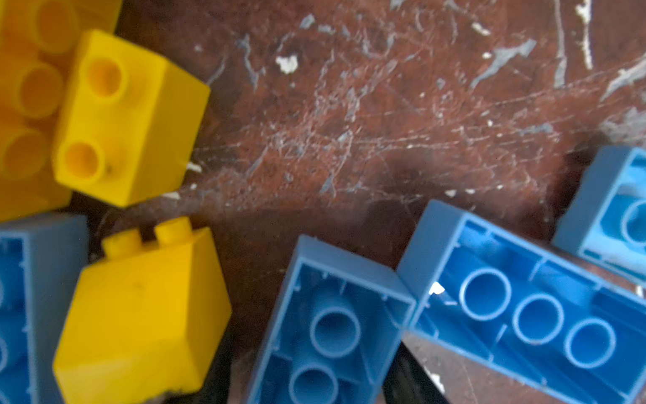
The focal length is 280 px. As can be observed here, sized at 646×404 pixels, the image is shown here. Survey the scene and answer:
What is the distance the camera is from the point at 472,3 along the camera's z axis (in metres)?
0.085

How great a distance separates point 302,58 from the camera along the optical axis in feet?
0.275

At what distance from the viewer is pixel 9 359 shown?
7.1 centimetres

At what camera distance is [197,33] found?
0.080 metres

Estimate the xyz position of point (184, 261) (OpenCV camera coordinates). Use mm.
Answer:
(-36, 15, 73)

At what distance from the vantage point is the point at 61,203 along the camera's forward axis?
0.081 meters

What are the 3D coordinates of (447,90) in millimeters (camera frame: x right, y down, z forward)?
(38, -33, 89)

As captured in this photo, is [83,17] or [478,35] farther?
[478,35]

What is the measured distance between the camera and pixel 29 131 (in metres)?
0.062

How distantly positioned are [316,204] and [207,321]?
44 millimetres

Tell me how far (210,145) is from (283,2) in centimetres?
4.6

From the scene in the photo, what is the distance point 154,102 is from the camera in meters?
0.056

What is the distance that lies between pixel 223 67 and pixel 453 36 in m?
0.070

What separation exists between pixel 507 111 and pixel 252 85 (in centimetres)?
8.0

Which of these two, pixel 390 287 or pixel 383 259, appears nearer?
pixel 390 287

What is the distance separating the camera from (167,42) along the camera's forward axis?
0.262ft

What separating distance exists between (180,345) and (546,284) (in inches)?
3.79

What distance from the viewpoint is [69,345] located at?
6.4 centimetres

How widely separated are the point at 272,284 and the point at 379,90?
0.224 ft

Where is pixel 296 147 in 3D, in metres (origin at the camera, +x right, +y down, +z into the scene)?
(-0.008, -0.016, 0.088)

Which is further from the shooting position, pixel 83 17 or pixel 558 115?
pixel 558 115
